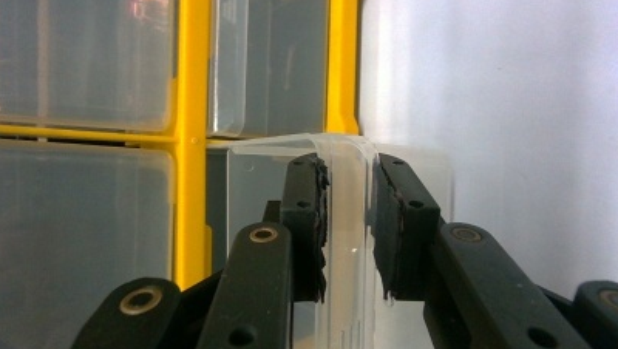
What's the range from the camera to the surface at [501, 187]? (Unit: millimeters) Format: JSON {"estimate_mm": 158}
What's the camera depth reading for the surface at [232, 108]? (Unit: millimeters) Format: JSON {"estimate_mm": 159}
which one is more distant the surface at [421, 139] or the surface at [184, 254]
Format: JSON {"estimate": "surface at [421, 139]"}
